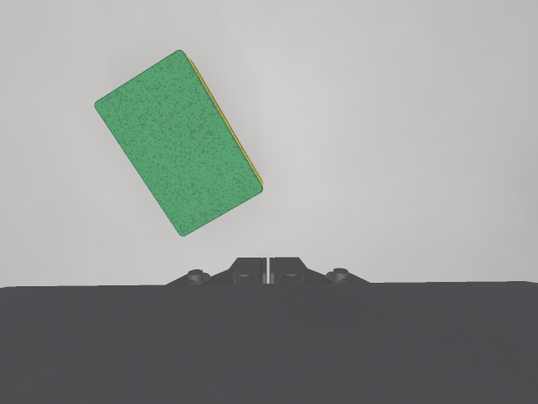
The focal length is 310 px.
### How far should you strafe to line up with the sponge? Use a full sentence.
The horizontal offset in the image from the tool tip to the sponge is 5.4 cm to the left.

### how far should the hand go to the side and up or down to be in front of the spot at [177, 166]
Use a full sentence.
In its own frame, the gripper should go toward the spot at [177, 166] by 5.7 cm to the left and 3.7 cm up.

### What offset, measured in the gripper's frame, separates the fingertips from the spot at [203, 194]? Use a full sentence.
In gripper coordinates, the offset from the fingertips to the spot at [203, 194] is 4.1 cm to the left, 2.0 cm up and 8.7 cm forward.

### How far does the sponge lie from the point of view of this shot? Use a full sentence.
The sponge lies at roughly 19.4 cm from the camera.

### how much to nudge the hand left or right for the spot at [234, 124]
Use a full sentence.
The lateral shift required before the jaws line up with the spot at [234, 124] is 2.3 cm to the left.

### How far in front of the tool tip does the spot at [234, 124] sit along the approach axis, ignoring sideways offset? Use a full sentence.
In the pointing direction, the distance still to close between the jaws and the spot at [234, 124] is 11.7 cm.

